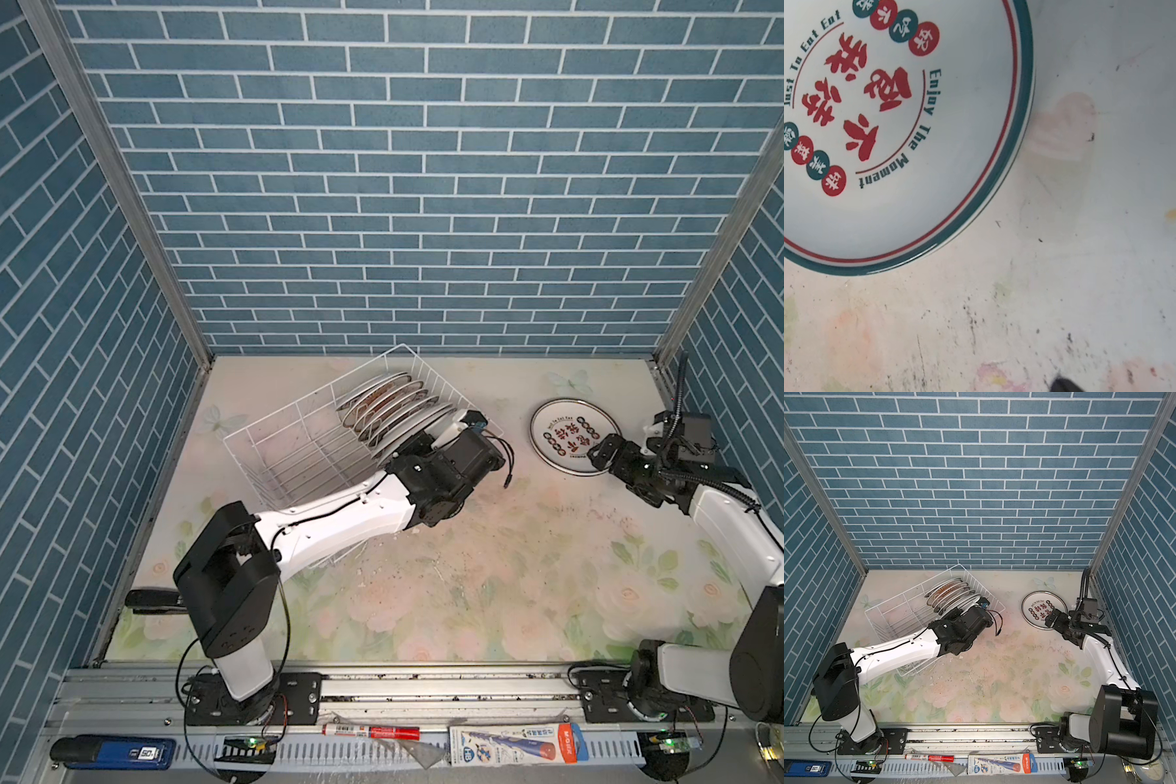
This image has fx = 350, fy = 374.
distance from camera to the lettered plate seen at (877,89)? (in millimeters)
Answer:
208 mm
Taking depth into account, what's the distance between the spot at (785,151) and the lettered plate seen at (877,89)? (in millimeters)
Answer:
73 mm
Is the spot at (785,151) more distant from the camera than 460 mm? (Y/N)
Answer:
N
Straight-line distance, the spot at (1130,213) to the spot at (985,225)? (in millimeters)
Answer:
68 mm
